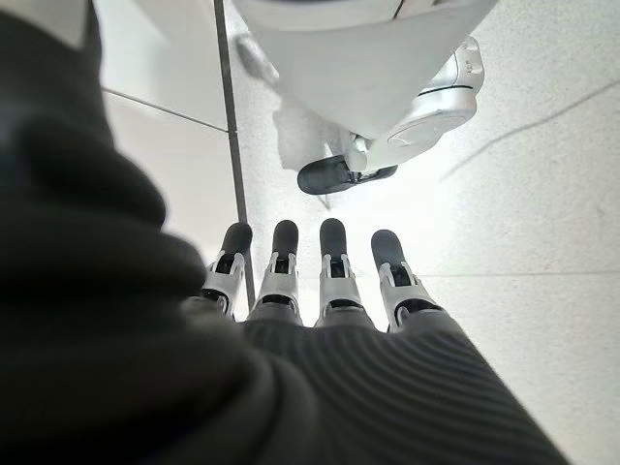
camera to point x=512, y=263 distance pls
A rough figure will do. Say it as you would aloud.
Nineteen inches.
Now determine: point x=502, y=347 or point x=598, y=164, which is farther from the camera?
Point x=502, y=347.
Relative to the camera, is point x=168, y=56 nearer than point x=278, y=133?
Yes.
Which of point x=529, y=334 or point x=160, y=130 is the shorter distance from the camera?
Point x=160, y=130.
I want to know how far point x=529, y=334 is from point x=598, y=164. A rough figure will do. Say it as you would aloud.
Eleven inches.
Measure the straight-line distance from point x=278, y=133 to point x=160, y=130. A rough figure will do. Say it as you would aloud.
Ten inches.
